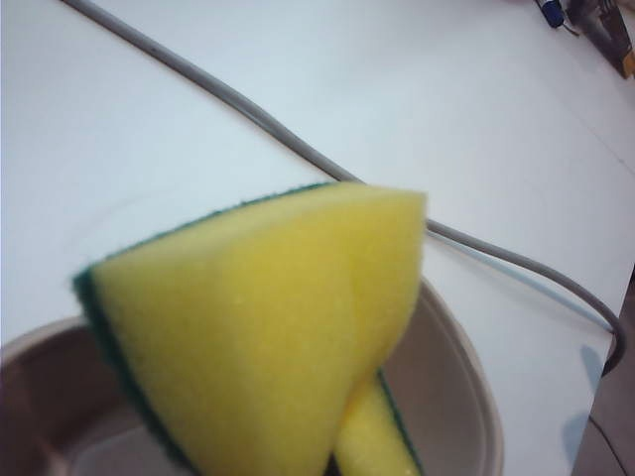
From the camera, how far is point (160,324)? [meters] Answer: 0.074 m.
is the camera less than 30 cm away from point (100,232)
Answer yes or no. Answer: Yes.
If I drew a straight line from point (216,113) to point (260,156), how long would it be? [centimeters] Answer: 3.5 cm.
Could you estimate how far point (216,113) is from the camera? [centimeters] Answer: 25.9 cm.
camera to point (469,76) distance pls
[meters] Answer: 0.415 m.
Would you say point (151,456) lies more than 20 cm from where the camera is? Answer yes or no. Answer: No.
